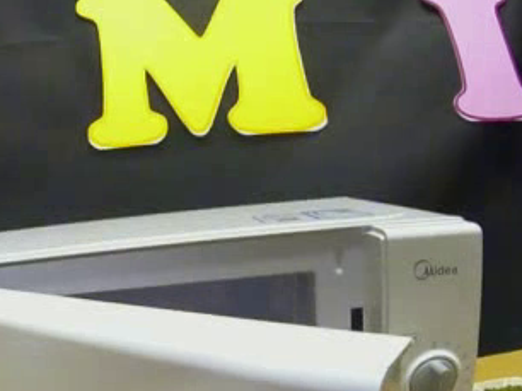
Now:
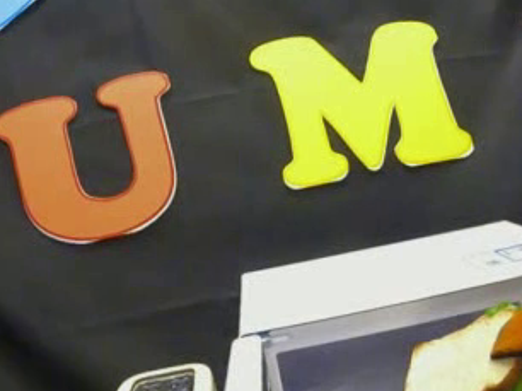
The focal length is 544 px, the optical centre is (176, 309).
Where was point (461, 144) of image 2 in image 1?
[312, 115]
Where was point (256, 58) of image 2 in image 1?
[83, 5]
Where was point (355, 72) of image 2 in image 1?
[195, 27]
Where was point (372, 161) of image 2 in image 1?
[199, 125]
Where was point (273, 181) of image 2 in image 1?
[77, 139]
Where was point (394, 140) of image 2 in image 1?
[229, 104]
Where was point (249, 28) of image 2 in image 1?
out of view
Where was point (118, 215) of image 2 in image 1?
out of view
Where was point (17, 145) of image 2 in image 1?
out of view
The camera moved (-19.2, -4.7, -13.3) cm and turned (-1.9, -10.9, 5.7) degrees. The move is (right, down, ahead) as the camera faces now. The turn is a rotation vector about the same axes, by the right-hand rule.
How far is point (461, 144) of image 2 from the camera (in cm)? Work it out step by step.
Match in image 1: (312, 115)
Lens distortion: too large to triangulate
Depth ≈ 80.6 cm
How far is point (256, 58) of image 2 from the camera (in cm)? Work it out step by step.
Match in image 1: (83, 5)
Lens distortion: too large to triangulate
Depth ≈ 80.3 cm
